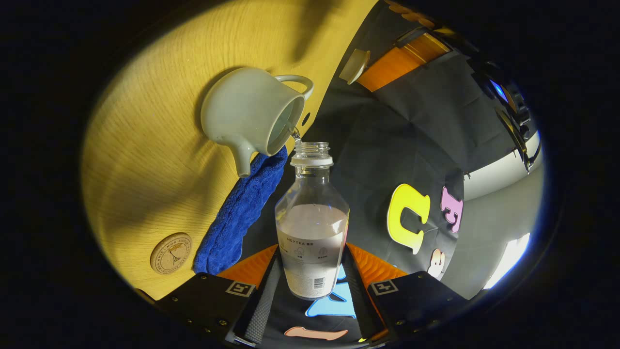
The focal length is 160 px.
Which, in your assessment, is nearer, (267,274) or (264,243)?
(267,274)

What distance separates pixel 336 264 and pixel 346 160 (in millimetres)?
591

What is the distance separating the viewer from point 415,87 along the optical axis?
0.518 metres

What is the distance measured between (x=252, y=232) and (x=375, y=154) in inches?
25.03

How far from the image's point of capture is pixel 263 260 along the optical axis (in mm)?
101

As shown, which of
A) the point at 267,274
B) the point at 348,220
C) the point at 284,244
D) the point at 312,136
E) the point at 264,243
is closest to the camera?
the point at 267,274

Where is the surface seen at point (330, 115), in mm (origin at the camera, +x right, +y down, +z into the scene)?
(91, -345, 674)

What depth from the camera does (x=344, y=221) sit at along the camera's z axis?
10.3cm

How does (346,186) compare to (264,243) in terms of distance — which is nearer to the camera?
(264,243)

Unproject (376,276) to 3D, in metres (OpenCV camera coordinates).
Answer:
(0.042, 0.071, 0.073)

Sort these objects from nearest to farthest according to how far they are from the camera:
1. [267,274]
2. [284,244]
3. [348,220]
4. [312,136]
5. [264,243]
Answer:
1. [267,274]
2. [284,244]
3. [264,243]
4. [348,220]
5. [312,136]

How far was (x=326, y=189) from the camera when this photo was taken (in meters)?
0.107

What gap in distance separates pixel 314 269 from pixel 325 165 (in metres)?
0.090

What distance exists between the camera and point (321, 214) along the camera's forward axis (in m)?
0.099

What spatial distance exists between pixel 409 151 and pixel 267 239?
0.842 meters

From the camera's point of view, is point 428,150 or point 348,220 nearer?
point 348,220

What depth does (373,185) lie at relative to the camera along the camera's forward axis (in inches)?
25.10

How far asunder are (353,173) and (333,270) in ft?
1.863

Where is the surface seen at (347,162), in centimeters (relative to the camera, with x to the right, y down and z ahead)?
(15.7, -8.1, 65.7)

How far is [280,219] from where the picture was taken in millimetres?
105

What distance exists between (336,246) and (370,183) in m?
0.588

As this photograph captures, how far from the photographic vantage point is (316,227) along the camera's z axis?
9.7cm

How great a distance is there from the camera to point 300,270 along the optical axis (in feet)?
0.343
